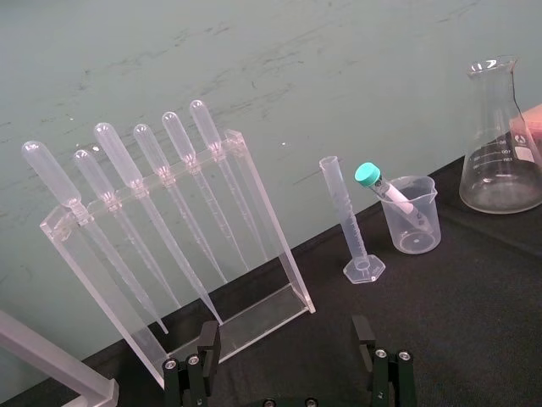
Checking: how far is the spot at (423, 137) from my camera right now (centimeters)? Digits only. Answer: 71.7
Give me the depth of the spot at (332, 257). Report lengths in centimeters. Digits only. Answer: 37.4
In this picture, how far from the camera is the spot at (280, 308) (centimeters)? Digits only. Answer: 33.0
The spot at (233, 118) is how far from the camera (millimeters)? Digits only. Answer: 581
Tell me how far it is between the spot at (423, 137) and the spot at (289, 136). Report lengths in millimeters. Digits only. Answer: 306
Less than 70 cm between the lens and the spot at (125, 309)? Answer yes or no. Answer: Yes
